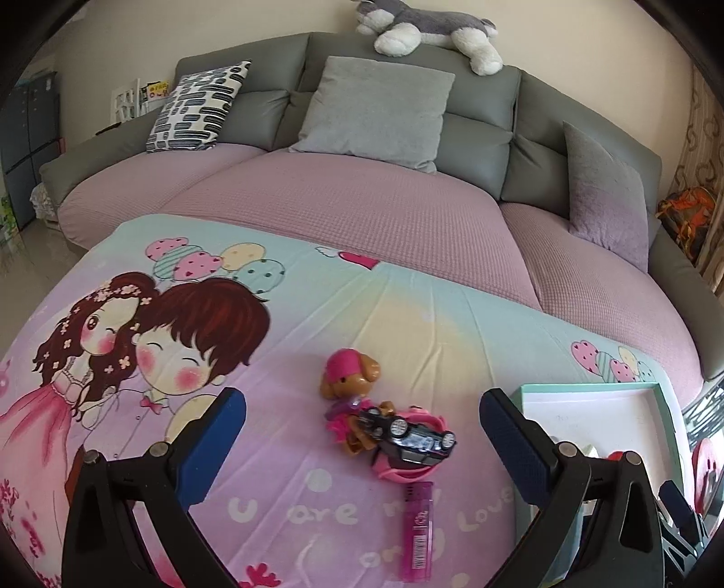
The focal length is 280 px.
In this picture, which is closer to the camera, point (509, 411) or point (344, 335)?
point (509, 411)

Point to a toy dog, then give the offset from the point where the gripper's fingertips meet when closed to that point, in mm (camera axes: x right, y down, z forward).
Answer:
[349, 376], offset (-8, 11, 64)

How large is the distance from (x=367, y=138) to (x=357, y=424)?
2.261 feet

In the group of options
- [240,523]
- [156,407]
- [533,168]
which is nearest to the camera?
[240,523]

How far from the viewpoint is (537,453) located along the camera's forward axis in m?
0.06

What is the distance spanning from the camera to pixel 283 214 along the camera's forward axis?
0.42m

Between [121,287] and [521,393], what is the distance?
0.44 metres

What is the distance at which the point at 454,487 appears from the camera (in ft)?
0.56

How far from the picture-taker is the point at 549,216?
0.66m

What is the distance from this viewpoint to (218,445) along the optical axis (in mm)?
80

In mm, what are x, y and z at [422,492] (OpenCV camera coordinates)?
(43, 126, 161)

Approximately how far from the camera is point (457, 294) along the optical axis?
323 millimetres

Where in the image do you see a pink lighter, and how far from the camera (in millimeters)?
(419, 529), 142 millimeters

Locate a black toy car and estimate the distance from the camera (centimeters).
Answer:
(414, 437), 15.5 centimeters

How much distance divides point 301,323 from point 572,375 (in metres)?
0.31

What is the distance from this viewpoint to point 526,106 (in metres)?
0.64

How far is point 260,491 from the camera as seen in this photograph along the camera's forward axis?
155 mm

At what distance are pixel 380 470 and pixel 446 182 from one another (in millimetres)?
687

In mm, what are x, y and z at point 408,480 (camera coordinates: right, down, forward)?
(33, 117, 165)

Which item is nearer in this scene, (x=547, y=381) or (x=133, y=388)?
(x=133, y=388)
